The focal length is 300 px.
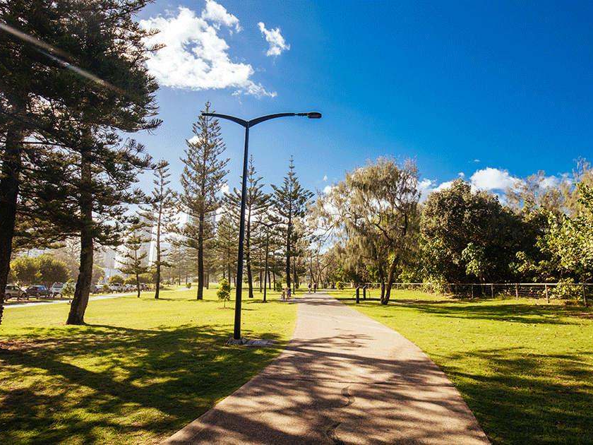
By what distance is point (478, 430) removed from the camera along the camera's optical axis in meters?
3.19

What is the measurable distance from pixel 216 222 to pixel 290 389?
35.0 m

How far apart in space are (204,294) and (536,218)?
127ft

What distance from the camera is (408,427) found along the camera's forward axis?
11.0 ft

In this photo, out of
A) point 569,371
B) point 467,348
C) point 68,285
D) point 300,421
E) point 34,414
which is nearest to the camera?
point 300,421

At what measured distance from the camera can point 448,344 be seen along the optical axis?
7.98m

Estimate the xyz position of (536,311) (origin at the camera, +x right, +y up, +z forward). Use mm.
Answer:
(13383, -4917, 15282)

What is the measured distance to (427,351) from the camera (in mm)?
7173

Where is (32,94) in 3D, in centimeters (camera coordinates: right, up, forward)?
(-642, 316, 802)

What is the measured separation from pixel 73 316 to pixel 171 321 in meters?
3.88

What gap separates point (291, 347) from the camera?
8034 millimetres

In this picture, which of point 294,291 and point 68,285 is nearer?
point 68,285

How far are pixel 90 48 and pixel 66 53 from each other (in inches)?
28.7

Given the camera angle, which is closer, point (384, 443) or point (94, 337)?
point (384, 443)

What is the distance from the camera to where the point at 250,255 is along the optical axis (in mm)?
38055

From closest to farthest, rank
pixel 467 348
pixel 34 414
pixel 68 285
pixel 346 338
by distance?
pixel 34 414 → pixel 467 348 → pixel 346 338 → pixel 68 285

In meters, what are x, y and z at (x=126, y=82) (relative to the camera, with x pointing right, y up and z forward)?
(-4.50, 3.74, 8.50)

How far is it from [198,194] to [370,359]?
29.0 meters

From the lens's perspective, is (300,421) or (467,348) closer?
(300,421)

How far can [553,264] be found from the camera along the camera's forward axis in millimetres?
18583

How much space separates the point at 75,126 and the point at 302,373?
873cm

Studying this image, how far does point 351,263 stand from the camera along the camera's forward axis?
20984 millimetres

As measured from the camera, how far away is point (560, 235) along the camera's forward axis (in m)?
15.0
